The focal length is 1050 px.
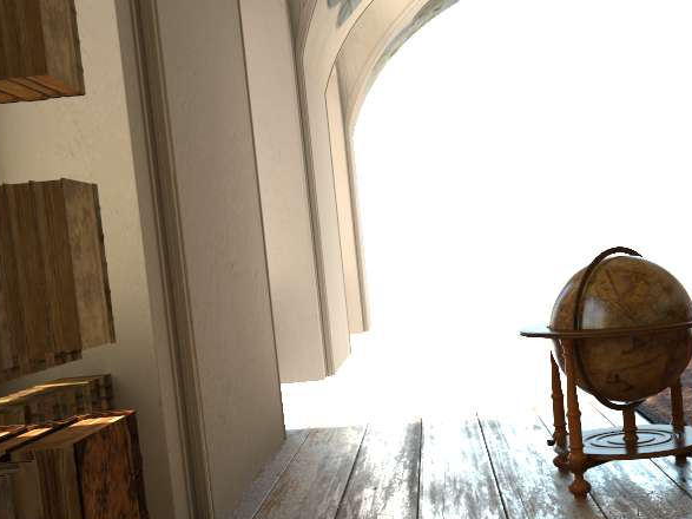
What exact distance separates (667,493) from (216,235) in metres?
3.41

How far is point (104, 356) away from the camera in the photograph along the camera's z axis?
5744mm

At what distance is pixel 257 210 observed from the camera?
9093 millimetres

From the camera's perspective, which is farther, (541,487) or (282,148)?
(282,148)

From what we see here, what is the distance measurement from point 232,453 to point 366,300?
602 inches

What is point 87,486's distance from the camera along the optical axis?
158 centimetres

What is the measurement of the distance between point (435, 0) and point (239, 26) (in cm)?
1324

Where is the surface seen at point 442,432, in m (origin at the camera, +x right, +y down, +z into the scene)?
(0.81, 1.45, 8.70)

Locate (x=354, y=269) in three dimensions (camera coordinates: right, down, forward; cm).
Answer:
(17, 21, 2142)

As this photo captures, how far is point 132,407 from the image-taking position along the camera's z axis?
573cm

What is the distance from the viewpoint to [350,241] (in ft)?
70.3

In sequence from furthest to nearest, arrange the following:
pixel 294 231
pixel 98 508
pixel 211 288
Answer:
pixel 294 231
pixel 211 288
pixel 98 508

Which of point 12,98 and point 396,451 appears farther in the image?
point 396,451

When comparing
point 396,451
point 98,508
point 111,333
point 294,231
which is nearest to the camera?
point 98,508

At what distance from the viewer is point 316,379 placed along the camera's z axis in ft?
44.5

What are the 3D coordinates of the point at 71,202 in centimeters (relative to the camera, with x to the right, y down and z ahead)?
(-42, -9, 167)

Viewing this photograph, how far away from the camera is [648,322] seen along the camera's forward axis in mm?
5925

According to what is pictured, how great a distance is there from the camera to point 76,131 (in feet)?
18.8

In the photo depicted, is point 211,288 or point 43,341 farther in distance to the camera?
point 211,288

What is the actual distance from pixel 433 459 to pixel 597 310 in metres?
2.13

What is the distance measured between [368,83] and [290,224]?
31.5 feet

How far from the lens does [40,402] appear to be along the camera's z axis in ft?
15.5

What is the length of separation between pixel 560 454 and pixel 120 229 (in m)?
2.89
